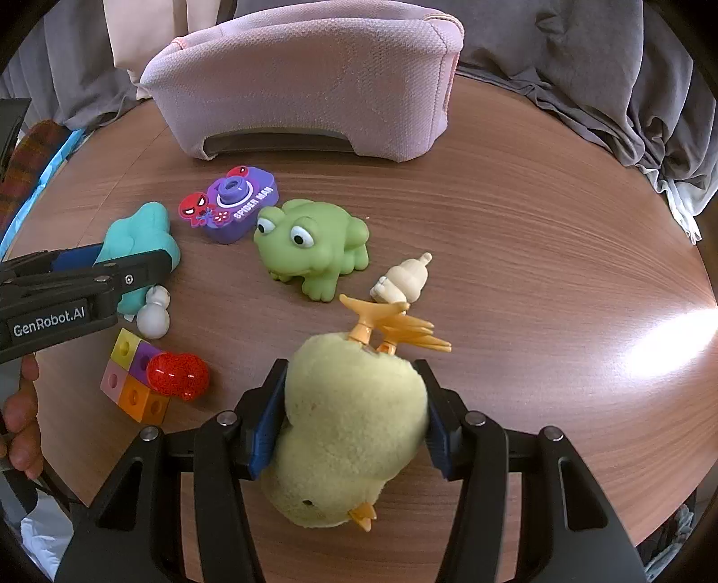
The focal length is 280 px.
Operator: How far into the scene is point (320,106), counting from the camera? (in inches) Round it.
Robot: approximately 7in
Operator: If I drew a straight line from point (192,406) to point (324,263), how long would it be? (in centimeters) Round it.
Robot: approximately 11cm
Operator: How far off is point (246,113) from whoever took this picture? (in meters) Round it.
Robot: approximately 0.17m
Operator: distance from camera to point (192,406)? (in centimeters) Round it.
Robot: approximately 13cm
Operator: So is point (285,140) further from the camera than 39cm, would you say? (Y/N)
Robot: N
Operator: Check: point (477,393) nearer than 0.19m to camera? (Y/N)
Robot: Y
